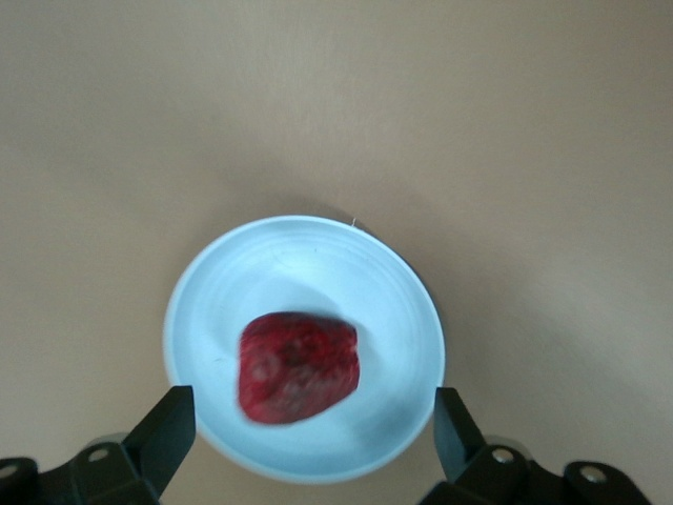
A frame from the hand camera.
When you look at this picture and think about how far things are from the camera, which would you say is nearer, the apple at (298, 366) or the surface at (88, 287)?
apple at (298, 366)

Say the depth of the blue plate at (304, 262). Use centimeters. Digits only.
29.0

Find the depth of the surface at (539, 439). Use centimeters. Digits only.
30.5

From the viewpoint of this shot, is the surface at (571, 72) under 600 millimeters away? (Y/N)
Y

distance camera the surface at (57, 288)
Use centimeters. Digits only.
32.3

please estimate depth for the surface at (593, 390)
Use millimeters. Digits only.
294

